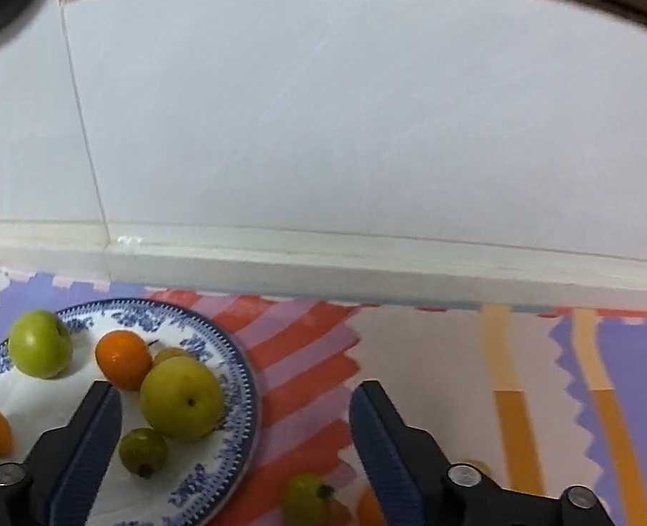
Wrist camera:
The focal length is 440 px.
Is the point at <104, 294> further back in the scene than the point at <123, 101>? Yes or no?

yes

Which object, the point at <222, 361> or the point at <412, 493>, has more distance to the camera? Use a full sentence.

Looking at the point at <222, 361> and the point at <412, 493>, the one further back is the point at <222, 361>.

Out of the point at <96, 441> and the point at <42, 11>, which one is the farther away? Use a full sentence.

Of the point at <96, 441> and the point at <42, 11>, the one sitting further away is the point at <42, 11>.

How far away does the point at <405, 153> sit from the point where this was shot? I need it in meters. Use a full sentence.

Looking through the camera, the point at <405, 153> is about 0.287m away.

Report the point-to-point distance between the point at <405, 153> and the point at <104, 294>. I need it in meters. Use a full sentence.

The distance of the point at <405, 153> from the point at <104, 294> is about 0.262m.

